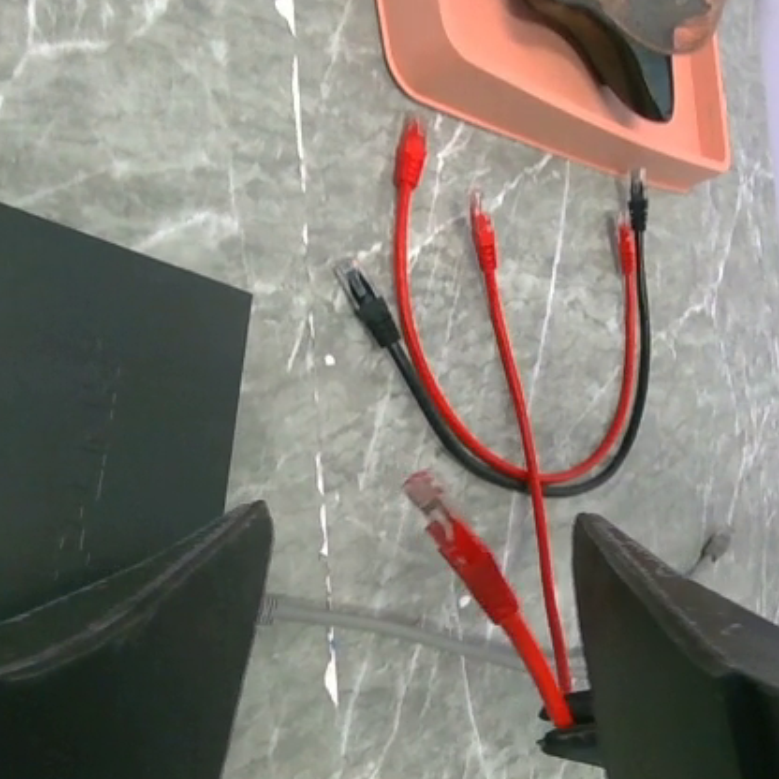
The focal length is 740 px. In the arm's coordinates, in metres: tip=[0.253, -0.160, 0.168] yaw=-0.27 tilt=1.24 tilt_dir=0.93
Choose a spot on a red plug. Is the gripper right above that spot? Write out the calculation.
Red plug: at (414, 150)
Going straight down, the gripper lands at: (140, 540)
Offset right in the picture ≈ 0.123 m
Offset up in the picture ≈ 0.200 m
Picture right, in the arm's axes = (cos(yaw), sin(yaw)) = (cos(-0.27), sin(-0.27)) = (0.964, -0.267)
Picture up, in the arm's axes = (-sin(yaw), cos(yaw)) = (0.267, 0.964)
Move = offset right × picture right + offset up × picture up = 0.123 × (0.964, -0.267) + 0.200 × (0.267, 0.964) = (0.172, 0.160) m
New position = tip + move = (0.253, -0.160) + (0.172, 0.160) = (0.425, 0.000) m
Distance to move = √(0.172² + 0.160²) = 0.235 m
Lined up (within 0.02 m)? 0.235 ≥ 0.02, so no
